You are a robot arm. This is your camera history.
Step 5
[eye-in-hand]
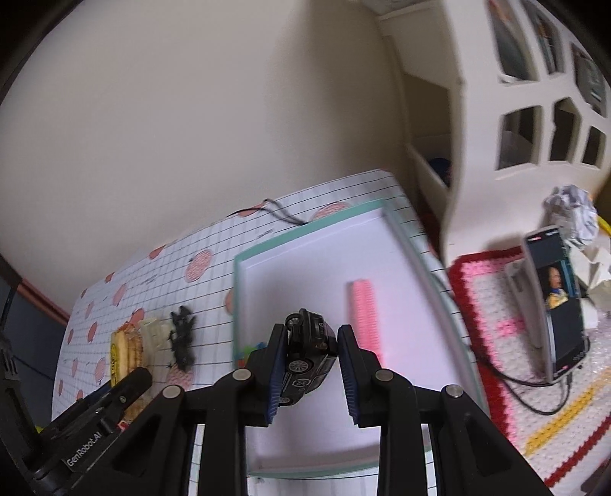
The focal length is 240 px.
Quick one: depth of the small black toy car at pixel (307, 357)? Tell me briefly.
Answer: Close to 4.2 inches.
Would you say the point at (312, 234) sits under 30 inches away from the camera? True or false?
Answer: true
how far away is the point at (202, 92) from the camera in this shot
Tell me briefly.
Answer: The point at (202, 92) sits about 12.3 inches away.
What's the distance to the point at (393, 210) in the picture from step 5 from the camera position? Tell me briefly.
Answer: Depth: 10.9 inches.
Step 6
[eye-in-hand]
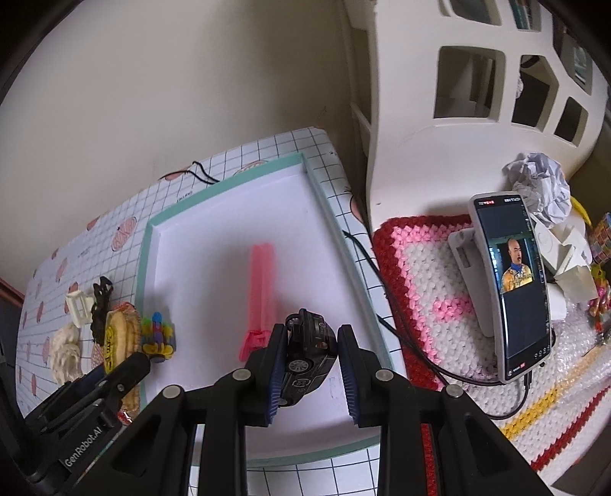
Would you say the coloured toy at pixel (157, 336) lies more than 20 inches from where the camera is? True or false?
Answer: false
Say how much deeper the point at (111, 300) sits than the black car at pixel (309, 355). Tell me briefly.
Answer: It's 5.9 inches deeper.
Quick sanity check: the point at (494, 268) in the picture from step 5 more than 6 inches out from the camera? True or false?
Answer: true
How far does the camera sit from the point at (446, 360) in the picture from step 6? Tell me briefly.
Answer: Close to 6.6 inches.
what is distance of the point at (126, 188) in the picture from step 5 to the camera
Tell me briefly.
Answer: The camera is 17.2 inches from the point at (126, 188) in the picture from step 5.
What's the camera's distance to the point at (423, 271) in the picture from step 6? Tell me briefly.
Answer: Its depth is about 8.2 inches.
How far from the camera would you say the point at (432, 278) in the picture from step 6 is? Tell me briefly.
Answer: Approximately 8.0 inches.
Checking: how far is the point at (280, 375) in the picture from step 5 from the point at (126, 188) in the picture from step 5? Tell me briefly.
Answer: Close to 24.4 inches.
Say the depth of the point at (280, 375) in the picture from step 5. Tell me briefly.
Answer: That's 3.7 inches.
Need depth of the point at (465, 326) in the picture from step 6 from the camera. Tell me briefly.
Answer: That's 7.0 inches.
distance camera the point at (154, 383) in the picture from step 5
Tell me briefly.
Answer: Looks like 11.3 inches.
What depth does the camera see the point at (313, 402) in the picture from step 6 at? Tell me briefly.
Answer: It's 6.4 inches away.
